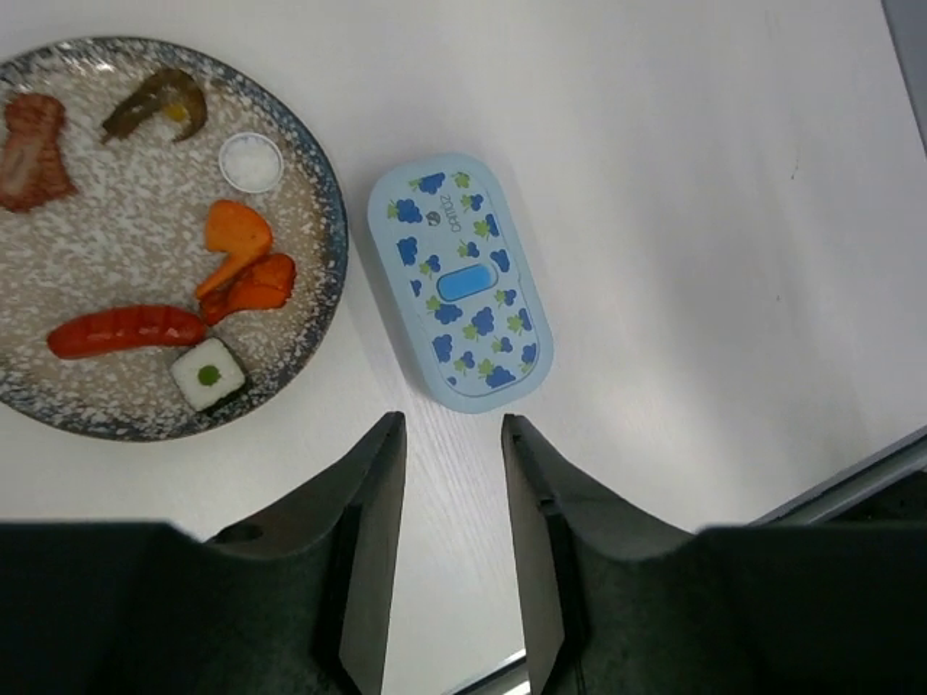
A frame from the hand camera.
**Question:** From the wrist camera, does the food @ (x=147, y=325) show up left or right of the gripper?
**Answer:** left

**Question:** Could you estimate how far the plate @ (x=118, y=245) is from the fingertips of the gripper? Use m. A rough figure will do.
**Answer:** 0.35 metres

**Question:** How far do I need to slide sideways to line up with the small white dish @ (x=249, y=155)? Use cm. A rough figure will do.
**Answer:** left by 15 centimetres

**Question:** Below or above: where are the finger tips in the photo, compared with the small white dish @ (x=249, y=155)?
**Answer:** below

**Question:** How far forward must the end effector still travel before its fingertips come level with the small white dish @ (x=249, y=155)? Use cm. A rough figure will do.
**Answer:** 27 centimetres

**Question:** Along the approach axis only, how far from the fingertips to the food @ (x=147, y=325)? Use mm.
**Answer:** 171 millimetres

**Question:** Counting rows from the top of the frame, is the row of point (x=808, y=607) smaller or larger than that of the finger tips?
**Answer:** larger

